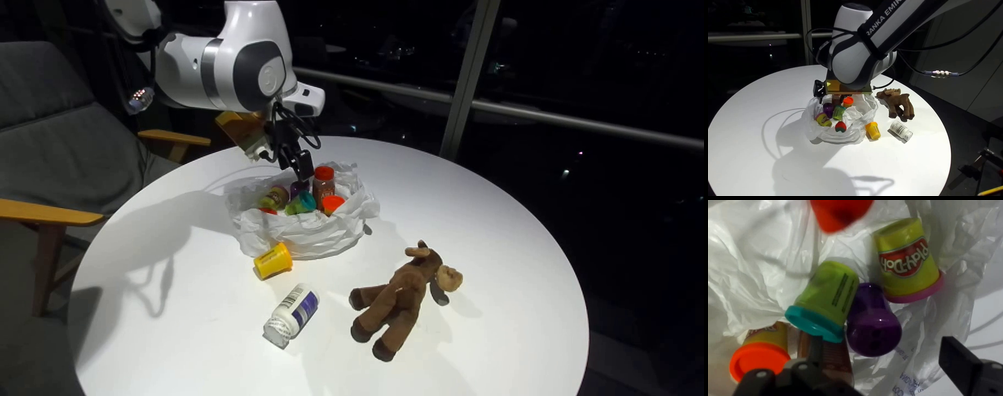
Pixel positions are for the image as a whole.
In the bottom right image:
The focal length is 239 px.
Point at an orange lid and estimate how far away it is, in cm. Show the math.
Pixel: (760, 357)
Endpoints: (729, 365), (788, 353)
Span in pixels = √((788 - 729)² + (365 - 353)²) = 60 px
True span ≈ 4.8 cm
Depth = focal length × true span / span in pixels = 239 × 4.8 / 60 = 19.1 cm
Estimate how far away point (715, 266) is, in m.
0.186
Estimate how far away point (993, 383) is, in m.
0.097
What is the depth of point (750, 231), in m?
0.190
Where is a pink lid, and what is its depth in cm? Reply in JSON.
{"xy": [917, 295], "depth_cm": 18.7}
